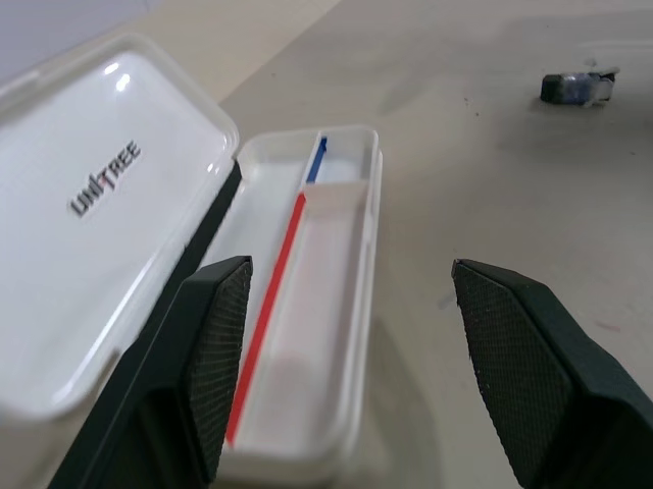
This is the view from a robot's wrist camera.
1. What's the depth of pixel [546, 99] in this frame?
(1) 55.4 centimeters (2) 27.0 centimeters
2
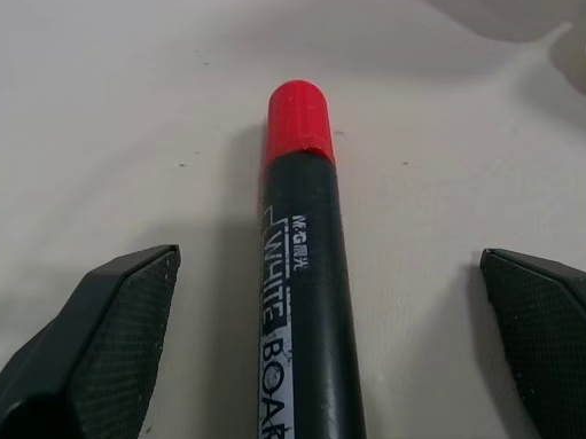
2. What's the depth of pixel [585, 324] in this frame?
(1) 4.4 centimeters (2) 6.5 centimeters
2
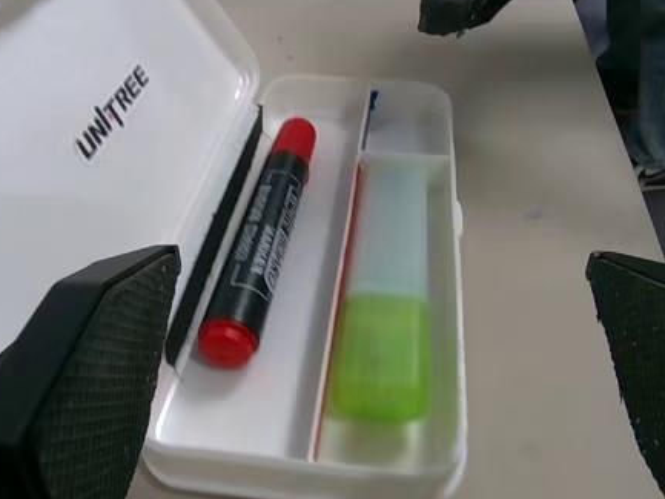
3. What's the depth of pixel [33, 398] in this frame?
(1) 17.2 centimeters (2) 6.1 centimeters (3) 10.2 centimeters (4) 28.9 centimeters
2
